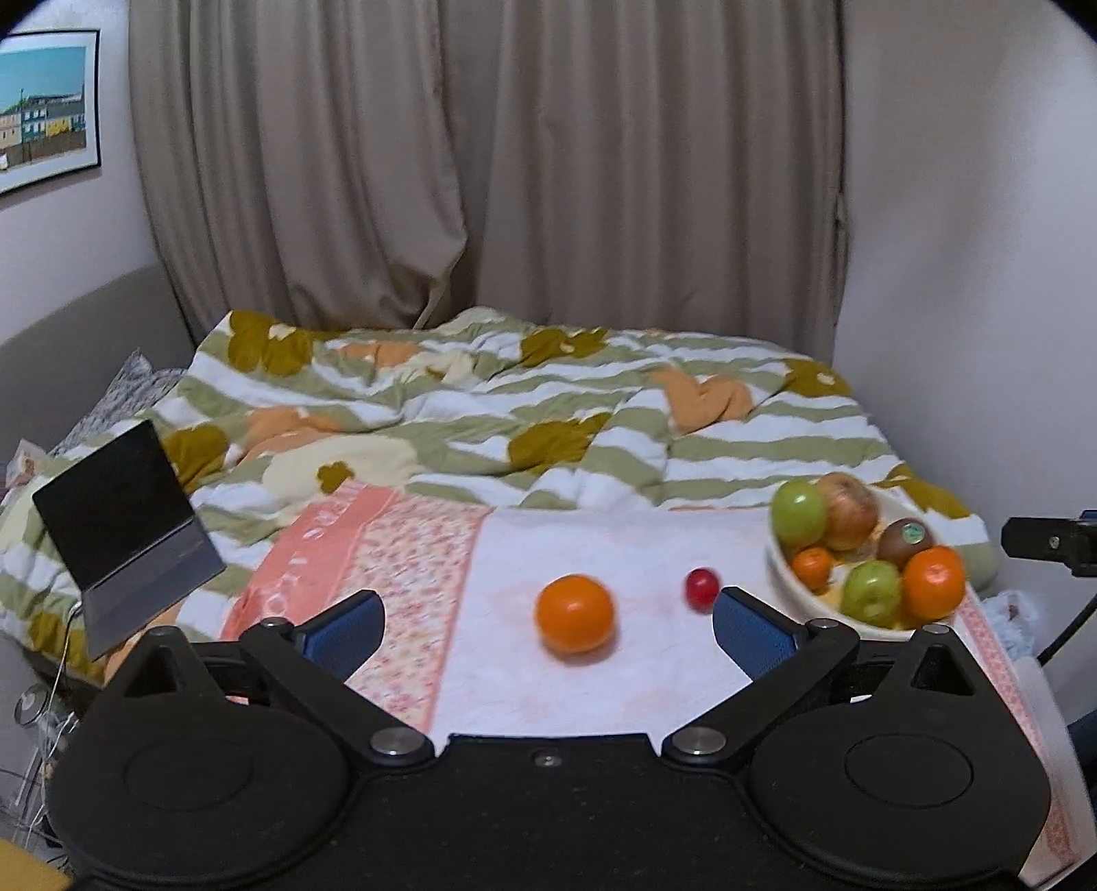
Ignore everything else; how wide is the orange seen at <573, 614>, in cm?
around 5.4 centimeters
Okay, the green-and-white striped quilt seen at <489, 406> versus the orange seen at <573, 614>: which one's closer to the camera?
the orange
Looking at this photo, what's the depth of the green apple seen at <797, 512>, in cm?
around 38.1 centimeters
